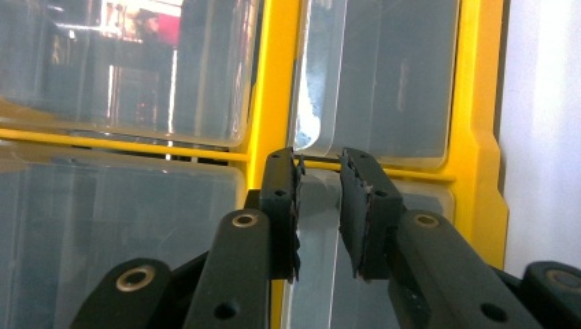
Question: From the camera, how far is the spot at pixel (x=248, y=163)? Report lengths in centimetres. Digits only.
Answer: 10.6

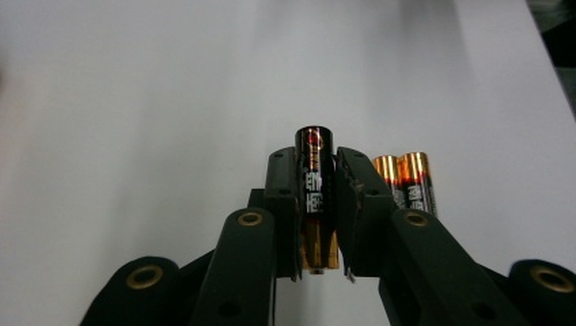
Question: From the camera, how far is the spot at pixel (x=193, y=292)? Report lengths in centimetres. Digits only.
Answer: 6.3

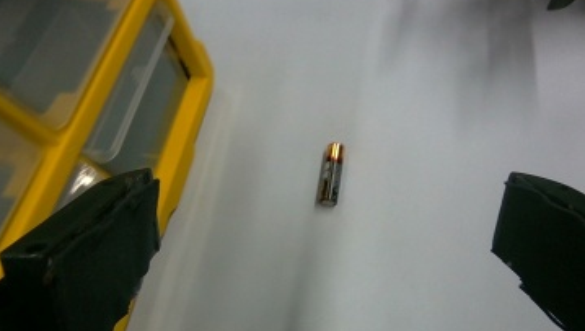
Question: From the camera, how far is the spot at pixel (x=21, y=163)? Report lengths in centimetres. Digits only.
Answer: 15.8

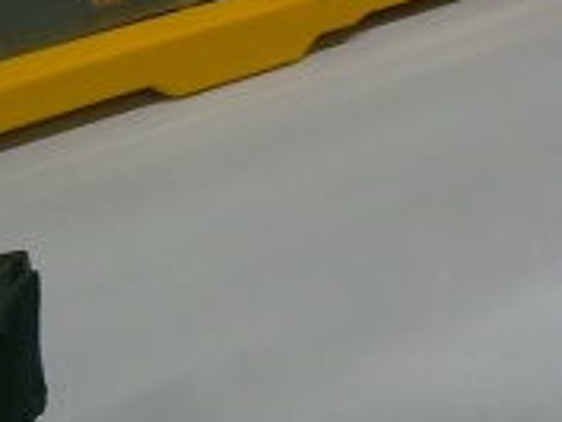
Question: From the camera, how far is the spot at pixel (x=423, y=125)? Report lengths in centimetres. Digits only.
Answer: 22.7

